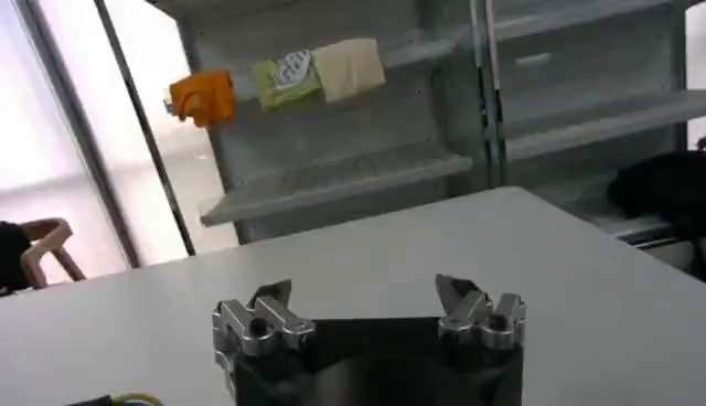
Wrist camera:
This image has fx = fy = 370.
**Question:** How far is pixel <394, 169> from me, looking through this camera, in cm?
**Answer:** Maybe 124 centimeters.

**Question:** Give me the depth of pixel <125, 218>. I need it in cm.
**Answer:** Somewhere near 184 centimeters.

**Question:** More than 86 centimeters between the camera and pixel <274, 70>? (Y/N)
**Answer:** Y.

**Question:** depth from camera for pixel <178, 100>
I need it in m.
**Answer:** I'd estimate 1.10 meters.

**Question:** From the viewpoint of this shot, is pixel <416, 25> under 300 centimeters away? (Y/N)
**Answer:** Y.

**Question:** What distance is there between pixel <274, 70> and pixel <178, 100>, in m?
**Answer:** roughly 0.31 meters

